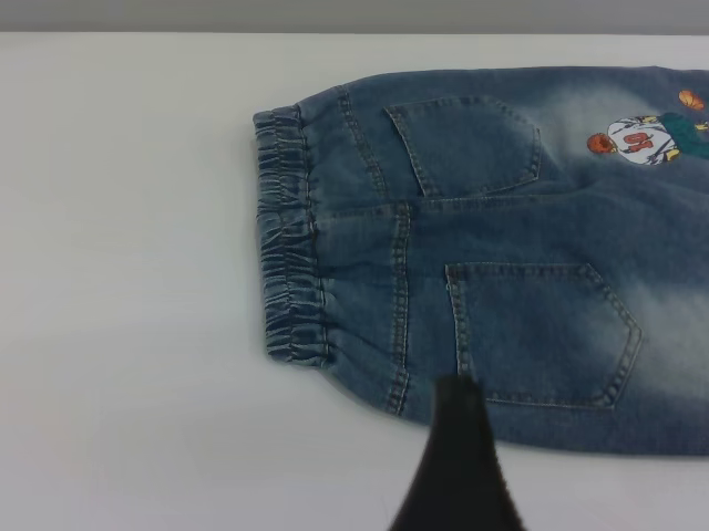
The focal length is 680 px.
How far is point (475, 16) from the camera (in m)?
0.790
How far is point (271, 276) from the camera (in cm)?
50.7
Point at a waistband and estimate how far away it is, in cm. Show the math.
Pixel: (290, 242)
Edges: (260, 238), (313, 235)
Apparent span = √((313 - 260)² + (238 - 235)²) = 53 px
True span ≈ 4.1 cm
Distance from the camera = focal length × true span / apparent span = 680 × 4.1 / 53 = 52.6 cm
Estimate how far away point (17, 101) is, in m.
0.606
